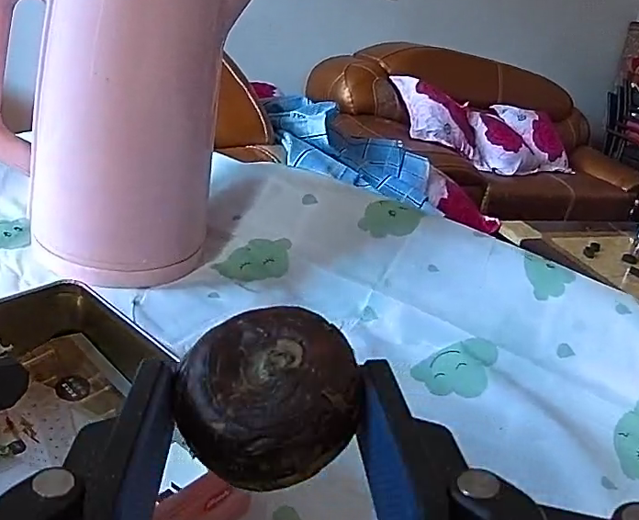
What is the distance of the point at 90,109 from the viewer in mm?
326

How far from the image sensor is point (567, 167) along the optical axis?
115.72 inches

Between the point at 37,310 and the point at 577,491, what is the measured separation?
31.8 centimetres

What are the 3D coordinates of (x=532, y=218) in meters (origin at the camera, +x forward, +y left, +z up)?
(2.467, -0.987, 0.181)

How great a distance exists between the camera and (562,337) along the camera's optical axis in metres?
0.378

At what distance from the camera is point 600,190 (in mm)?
2831

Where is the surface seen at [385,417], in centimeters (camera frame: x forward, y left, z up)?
(9.5, -1.2, -2.7)

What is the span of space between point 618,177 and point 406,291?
10.529 feet

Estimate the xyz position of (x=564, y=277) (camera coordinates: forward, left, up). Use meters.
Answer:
(0.399, -0.186, -0.015)

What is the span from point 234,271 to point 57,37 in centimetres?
21.4

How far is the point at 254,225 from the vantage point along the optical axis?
458 mm

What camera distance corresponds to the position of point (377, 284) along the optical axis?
1.360ft

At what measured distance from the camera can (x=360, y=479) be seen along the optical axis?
0.268 meters

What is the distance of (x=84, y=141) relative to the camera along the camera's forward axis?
33.5 centimetres

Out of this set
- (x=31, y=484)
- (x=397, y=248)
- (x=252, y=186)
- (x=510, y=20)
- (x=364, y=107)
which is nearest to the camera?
(x=31, y=484)

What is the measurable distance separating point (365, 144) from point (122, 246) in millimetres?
1331

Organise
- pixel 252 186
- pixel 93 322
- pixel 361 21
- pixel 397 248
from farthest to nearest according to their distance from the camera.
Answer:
pixel 361 21 → pixel 252 186 → pixel 397 248 → pixel 93 322

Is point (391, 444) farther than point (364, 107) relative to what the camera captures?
No

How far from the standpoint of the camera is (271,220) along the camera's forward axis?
458 millimetres

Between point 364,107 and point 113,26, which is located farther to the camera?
point 364,107

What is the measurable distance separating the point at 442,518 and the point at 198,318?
0.303 meters

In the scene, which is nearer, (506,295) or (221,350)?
(221,350)
